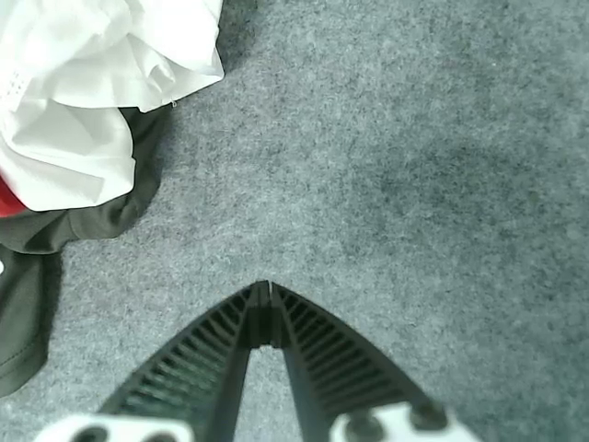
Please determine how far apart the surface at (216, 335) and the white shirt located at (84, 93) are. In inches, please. 4.5 in
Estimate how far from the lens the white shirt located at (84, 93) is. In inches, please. 6.4 in
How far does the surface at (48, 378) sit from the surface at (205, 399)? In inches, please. 7.8 in
